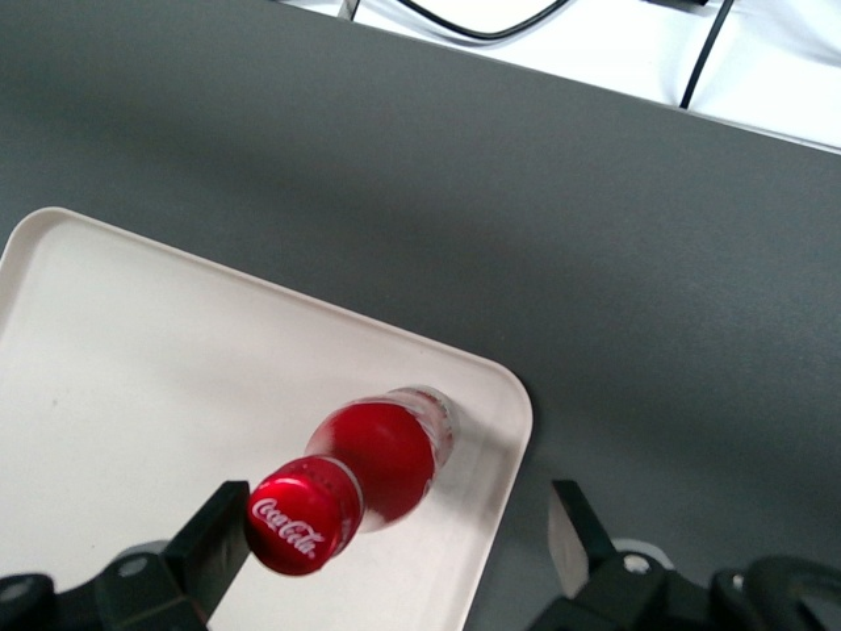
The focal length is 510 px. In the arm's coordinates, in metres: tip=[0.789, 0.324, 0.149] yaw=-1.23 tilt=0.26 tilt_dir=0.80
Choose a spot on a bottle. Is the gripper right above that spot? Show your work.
Bottle: at (372, 460)
Going straight down, the gripper lands at: (410, 471)
Error right in the image ≈ -0.012 m
Error up in the image ≈ 0.005 m
Image right, in the arm's axes = (cos(yaw), sin(yaw)) = (cos(-1.23), sin(-1.23)) = (0.334, -0.942)
Image up, in the arm's axes = (-sin(yaw), cos(yaw)) = (0.942, 0.334)
Move = error right * image right + error up * image up = -0.012 * (0.334, -0.942) + 0.005 * (0.942, 0.334) = (0.001, 0.013) m
Goal = tip + move = (0.789, 0.324) + (0.001, 0.013) = (0.790, 0.337) m
Length of the move = sqrt(0.001^2 + 0.013^2) = 0.013 m
Lined up (within 0.02 m)? 0.013 < 0.02, so yes
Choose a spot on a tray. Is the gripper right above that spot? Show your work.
Tray: at (164, 373)
Going straight down, the gripper lands at: (410, 471)
Error right in the image ≈ -0.185 m
Error up in the image ≈ 0.037 m
Image right, in the arm's axes = (cos(yaw), sin(yaw)) = (cos(-1.23), sin(-1.23)) = (0.334, -0.942)
Image up, in the arm's axes = (-sin(yaw), cos(yaw)) = (0.942, 0.334)
Move = error right * image right + error up * image up = -0.185 * (0.334, -0.942) + 0.037 * (0.942, 0.334) = (-0.027, 0.187) m
Goal = tip + move = (0.789, 0.324) + (-0.027, 0.187) = (0.762, 0.511) m
Length of the move = sqrt((-0.027)^2 + 0.187^2) = 0.189 m
Lined up (within 0.02 m)? 0.189 >= 0.02, so no
